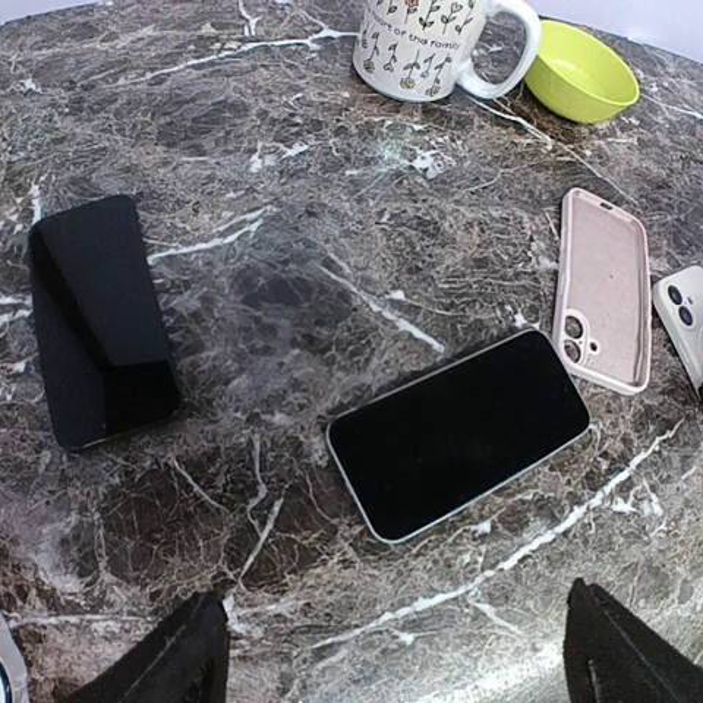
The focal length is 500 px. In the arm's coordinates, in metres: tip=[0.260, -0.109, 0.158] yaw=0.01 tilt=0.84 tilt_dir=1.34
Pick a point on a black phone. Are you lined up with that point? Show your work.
Black phone: at (103, 347)
Where the gripper would land, going straight down: (316, 578)
Error right in the picture ≈ -0.118 m
Error up in the picture ≈ 0.107 m
Picture right, in the arm's axes = (cos(yaw), sin(yaw)) = (cos(0.01), sin(0.01)) = (1.000, 0.010)
Picture up, in the arm's axes = (-sin(yaw), cos(yaw)) = (-0.010, 1.000)
Move = error right * picture right + error up * picture up = -0.118 * (1.000, 0.010) + 0.107 * (-0.010, 1.000) = (-0.119, 0.106) m
Target = tip + move = (0.260, -0.109) + (-0.119, 0.106) = (0.141, -0.003) m
Distance to move = sqrt((-0.119)^2 + 0.106^2) = 0.159 m
Lined up (within 0.02 m)? 0.159 >= 0.02, so no
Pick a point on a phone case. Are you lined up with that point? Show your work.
Phone case: at (601, 336)
Where the gripper would land, going straight down: (316, 578)
Error right in the picture ≈ 0.179 m
Error up in the picture ≈ 0.143 m
Picture right, in the arm's axes = (cos(yaw), sin(yaw)) = (cos(0.01), sin(0.01)) = (1.000, 0.010)
Picture up, in the arm's axes = (-sin(yaw), cos(yaw)) = (-0.010, 1.000)
Move = error right * picture right + error up * picture up = 0.179 * (1.000, 0.010) + 0.143 * (-0.010, 1.000) = (0.178, 0.145) m
Target = tip + move = (0.260, -0.109) + (0.178, 0.145) = (0.438, 0.036) m
Distance to move = sqrt(0.178^2 + 0.145^2) = 0.230 m
Lined up (within 0.02 m)? 0.230 >= 0.02, so no
